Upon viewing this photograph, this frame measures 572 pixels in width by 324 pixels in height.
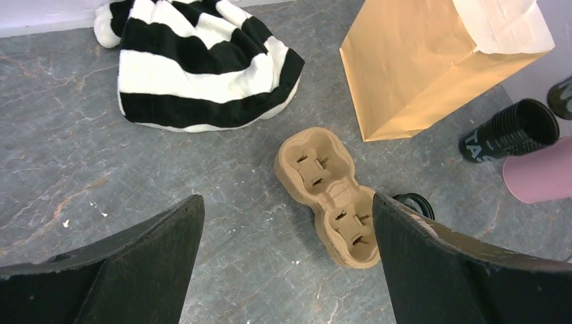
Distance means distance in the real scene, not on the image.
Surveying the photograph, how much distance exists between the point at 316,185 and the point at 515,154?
14.19 inches

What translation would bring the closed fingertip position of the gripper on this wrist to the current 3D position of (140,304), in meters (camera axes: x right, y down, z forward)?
(-0.042, 0.023, -0.064)

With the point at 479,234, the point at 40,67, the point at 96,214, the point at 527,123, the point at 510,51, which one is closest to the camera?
the point at 510,51

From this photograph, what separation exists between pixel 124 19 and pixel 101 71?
0.09m

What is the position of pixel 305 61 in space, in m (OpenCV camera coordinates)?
(0.029, -0.202, 0.577)

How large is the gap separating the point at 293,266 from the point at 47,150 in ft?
1.32

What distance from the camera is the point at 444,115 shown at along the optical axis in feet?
1.59

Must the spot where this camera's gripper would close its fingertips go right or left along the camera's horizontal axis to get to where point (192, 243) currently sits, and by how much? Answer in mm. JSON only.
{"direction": "left", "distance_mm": 42}

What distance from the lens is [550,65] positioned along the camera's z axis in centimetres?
63.5

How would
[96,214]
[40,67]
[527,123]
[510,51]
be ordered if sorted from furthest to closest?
[527,123] → [40,67] → [96,214] → [510,51]

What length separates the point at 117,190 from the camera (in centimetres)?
42.7

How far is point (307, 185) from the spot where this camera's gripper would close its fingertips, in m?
0.31

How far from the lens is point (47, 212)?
0.40m

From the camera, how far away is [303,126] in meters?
0.53

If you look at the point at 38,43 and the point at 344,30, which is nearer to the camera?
the point at 38,43

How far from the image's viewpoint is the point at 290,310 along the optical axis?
0.43 meters

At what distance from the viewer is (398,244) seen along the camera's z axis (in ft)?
0.37

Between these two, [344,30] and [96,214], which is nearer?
[96,214]

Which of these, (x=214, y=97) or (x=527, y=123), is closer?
(x=214, y=97)

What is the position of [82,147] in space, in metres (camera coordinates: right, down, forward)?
(-0.312, -0.023, 0.433)

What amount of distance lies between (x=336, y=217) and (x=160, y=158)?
0.29m

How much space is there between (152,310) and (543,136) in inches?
24.80

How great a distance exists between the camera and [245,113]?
461 mm

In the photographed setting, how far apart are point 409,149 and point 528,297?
0.56 m

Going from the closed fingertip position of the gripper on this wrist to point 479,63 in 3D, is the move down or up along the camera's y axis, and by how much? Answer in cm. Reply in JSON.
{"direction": "up", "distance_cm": 13.4}

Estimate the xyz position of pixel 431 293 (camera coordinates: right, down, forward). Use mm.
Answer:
(42, 39, 87)

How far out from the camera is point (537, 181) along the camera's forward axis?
1.808 feet
